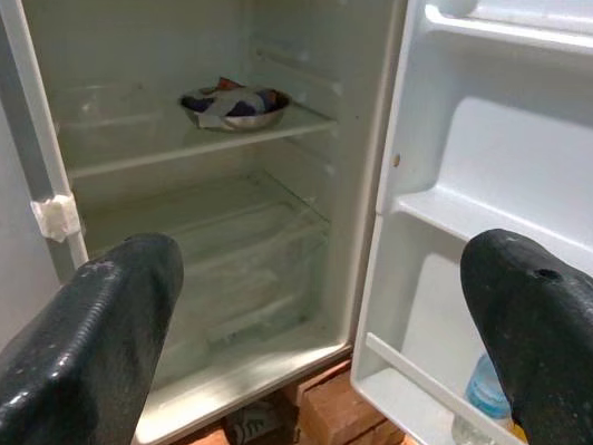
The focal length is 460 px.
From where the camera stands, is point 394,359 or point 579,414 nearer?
point 579,414

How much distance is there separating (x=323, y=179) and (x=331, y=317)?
266 millimetres

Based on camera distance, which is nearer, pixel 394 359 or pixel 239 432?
pixel 394 359

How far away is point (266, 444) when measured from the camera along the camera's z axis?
2.964 feet

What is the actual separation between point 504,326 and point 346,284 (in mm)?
698

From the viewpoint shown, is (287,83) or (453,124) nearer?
(453,124)

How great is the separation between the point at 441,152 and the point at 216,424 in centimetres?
55.0

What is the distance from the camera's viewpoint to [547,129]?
1.451 feet

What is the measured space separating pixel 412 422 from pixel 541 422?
0.616m

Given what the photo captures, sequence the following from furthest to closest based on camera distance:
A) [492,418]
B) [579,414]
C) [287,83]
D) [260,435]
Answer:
[260,435] → [287,83] → [492,418] → [579,414]

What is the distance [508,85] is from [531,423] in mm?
457

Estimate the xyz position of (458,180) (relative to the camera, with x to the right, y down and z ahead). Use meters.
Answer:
(0.196, -0.051, 0.549)

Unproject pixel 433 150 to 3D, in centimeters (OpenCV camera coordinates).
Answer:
(16.8, -8.9, 56.1)

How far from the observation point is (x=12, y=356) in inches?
2.32

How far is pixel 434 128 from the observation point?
1.803 feet

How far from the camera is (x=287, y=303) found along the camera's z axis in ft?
2.710

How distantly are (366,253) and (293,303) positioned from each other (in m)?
0.196

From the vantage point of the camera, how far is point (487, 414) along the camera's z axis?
0.526 m

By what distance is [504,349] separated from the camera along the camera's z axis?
8.5 centimetres

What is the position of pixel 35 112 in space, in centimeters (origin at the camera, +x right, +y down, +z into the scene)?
(-21.8, -9.2, 37.7)

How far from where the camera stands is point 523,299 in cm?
7.8

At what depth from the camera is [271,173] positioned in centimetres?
87.8

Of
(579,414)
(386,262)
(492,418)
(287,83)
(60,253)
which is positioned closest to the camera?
(579,414)
